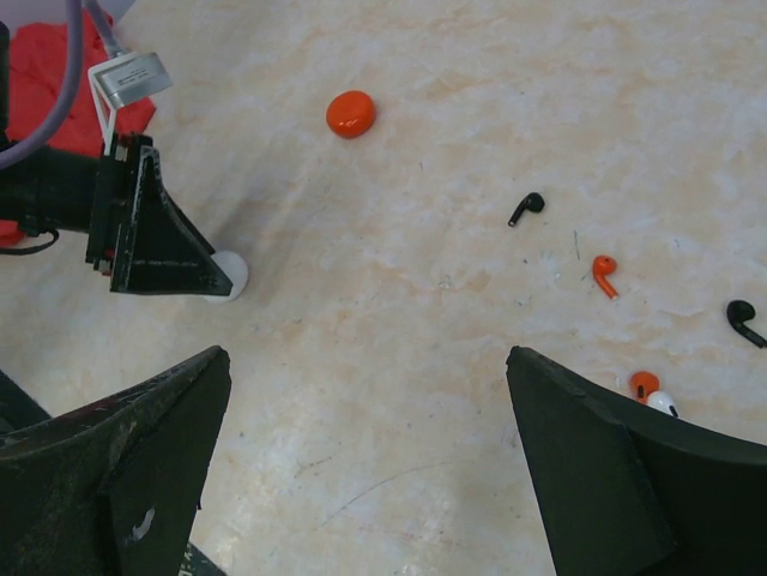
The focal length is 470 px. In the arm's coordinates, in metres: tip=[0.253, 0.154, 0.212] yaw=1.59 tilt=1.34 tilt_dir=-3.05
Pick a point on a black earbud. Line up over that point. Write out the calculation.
Black earbud: pixel (741, 311)
Going straight down, the gripper lands at: (463, 444)
Gap right in the picture ≈ 0.182 m
Gap up in the picture ≈ 0.070 m
Picture right, in the arm's axes = (cos(yaw), sin(yaw)) = (cos(1.59), sin(1.59)) = (-0.019, 1.000)
Picture up, in the arm's axes = (-sin(yaw), cos(yaw)) = (-1.000, -0.019)
Move = gap right × picture right + gap up × picture up = 0.182 × (-0.019, 1.000) + 0.070 × (-1.000, -0.019) = (-0.073, 0.181) m
Target = tip + move = (0.253, 0.154) + (-0.073, 0.181) = (0.180, 0.335) m
Length of the move = √((-0.073)² + 0.181²) = 0.195 m
Lined up before the move (within 0.02 m)? 0.195 ≥ 0.02, so no
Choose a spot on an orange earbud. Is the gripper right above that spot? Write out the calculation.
Orange earbud: pixel (605, 264)
Going straight down, the gripper lands at: (463, 444)
Gap right in the picture ≈ 0.111 m
Gap up in the picture ≈ 0.114 m
Picture right, in the arm's axes = (cos(yaw), sin(yaw)) = (cos(1.59), sin(1.59)) = (-0.019, 1.000)
Picture up, in the arm's axes = (-sin(yaw), cos(yaw)) = (-1.000, -0.019)
Move = gap right × picture right + gap up × picture up = 0.111 × (-0.019, 1.000) + 0.114 × (-1.000, -0.019) = (-0.116, 0.109) m
Target = tip + move = (0.253, 0.154) + (-0.116, 0.109) = (0.137, 0.263) m
Length of the move = √((-0.116)² + 0.109²) = 0.159 m
Lined up (within 0.02 m)? 0.159 ≥ 0.02, so no
